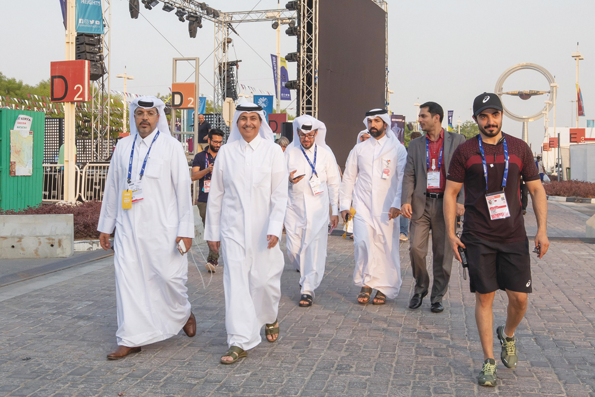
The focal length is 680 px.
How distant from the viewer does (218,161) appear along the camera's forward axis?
559 centimetres

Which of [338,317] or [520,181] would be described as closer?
[520,181]

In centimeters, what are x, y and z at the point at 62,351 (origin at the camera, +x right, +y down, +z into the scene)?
(-186, 121, 538)

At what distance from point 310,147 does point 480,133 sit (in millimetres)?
3556

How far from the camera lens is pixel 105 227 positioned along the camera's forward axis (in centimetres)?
564

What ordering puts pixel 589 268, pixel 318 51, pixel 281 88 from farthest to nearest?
pixel 281 88 > pixel 318 51 > pixel 589 268

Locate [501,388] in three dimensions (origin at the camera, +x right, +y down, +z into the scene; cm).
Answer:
(134, 124, 444)

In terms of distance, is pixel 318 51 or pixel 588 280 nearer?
pixel 588 280

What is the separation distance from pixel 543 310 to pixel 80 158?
22.2m

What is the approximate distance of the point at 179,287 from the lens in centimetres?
556

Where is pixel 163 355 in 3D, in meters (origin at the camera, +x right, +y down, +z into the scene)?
(-1.05, 1.23, 5.31)

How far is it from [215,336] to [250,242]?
1049 mm

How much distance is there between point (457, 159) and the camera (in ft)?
15.6

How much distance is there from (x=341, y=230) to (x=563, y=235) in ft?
15.1

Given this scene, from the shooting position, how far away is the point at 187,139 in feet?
107

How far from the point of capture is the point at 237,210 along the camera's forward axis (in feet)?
17.8

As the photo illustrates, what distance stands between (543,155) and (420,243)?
62.0 m

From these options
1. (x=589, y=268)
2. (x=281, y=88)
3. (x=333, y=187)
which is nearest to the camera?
(x=333, y=187)

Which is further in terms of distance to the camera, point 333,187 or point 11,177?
point 11,177

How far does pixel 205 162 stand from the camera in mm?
9367

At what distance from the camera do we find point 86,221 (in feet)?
38.2

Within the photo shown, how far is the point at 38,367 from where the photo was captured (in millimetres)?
4934

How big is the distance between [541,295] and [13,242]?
24.6 feet
